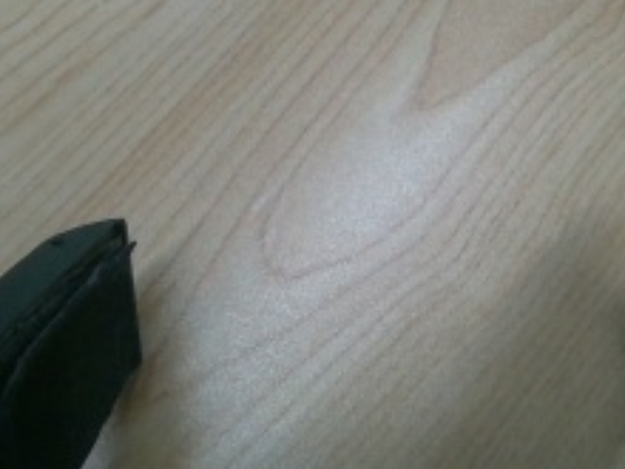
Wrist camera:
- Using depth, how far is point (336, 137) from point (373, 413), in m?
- 0.050 meters.
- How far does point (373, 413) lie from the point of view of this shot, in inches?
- 3.9 inches.
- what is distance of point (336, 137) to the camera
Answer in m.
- 0.116 meters.
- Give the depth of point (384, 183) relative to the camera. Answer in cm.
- 11.2 centimeters.
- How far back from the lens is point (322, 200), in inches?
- 4.4 inches.
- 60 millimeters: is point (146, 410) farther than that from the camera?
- Yes.
